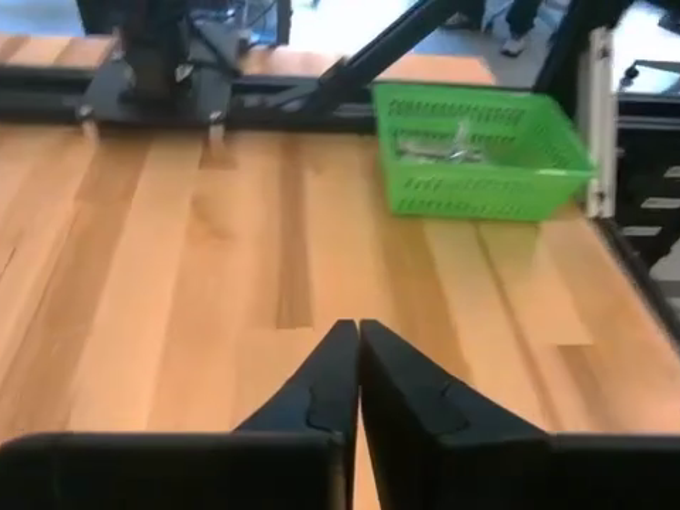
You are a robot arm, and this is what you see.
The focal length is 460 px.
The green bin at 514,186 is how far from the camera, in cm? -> 33.3 centimetres.
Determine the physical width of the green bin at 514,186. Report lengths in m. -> 0.152 metres.
